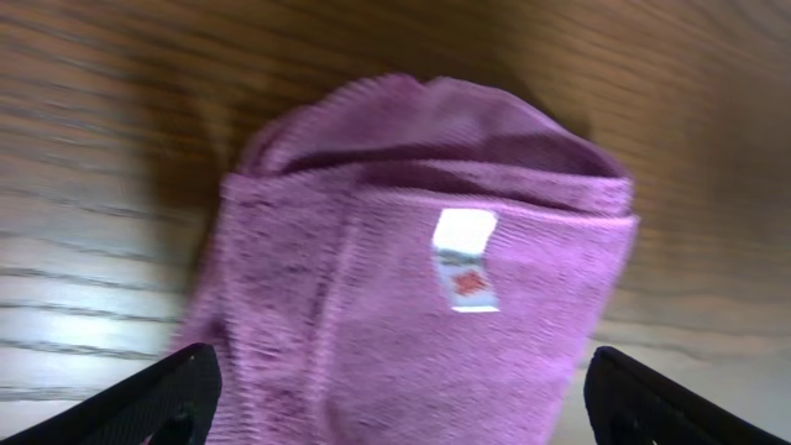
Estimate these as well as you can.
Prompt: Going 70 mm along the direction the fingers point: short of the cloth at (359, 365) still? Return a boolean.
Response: false

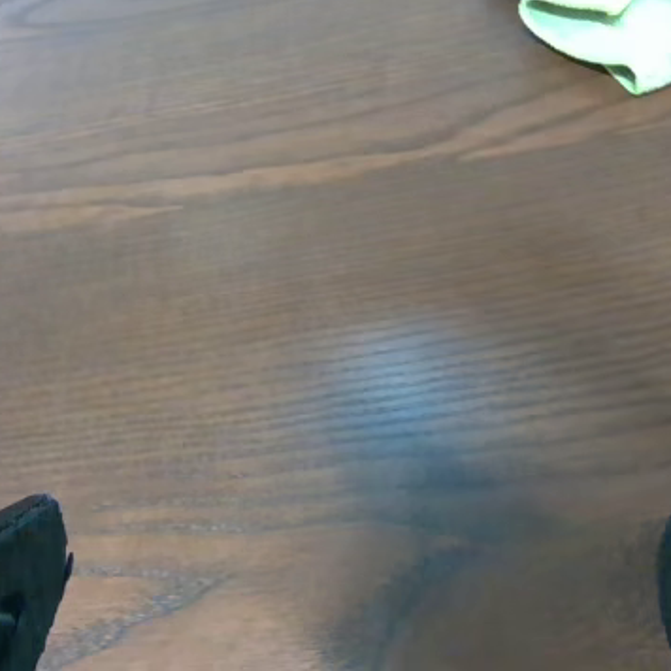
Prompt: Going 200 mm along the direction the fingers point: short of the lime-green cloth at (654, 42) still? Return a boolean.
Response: true

